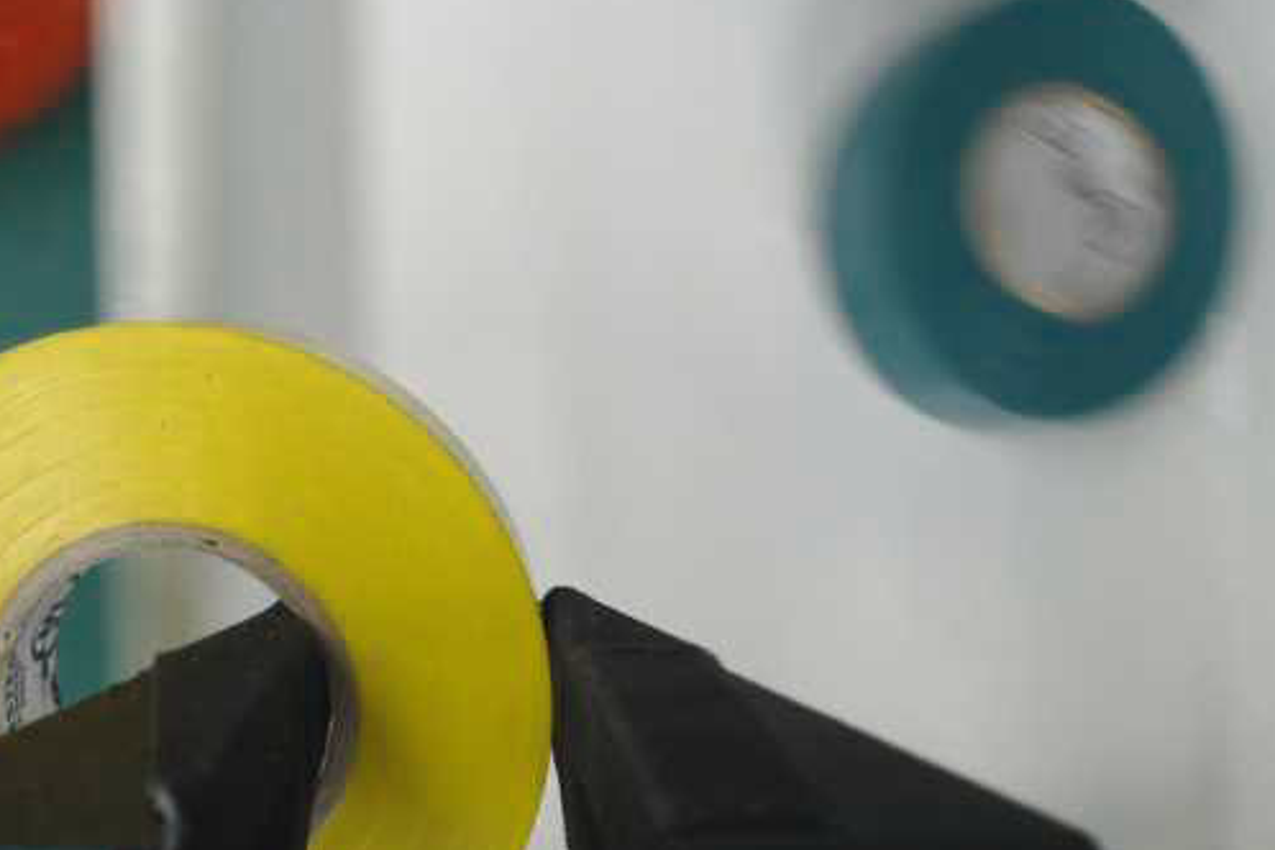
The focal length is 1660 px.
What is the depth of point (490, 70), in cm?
26.2
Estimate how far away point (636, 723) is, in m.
0.111
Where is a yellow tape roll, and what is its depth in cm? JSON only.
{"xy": [90, 444], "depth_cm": 13.1}
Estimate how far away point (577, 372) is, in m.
0.266
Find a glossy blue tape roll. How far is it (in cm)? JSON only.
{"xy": [1063, 96], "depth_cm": 27.3}
